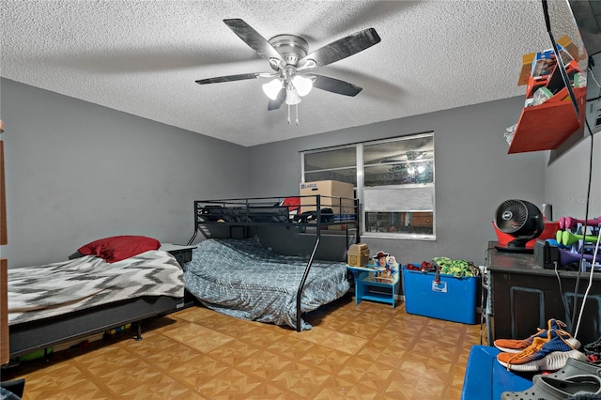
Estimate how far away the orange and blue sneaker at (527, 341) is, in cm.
103.8
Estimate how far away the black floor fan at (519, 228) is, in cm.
161.9
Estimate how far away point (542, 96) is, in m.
1.432
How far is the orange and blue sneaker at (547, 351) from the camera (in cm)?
91.7
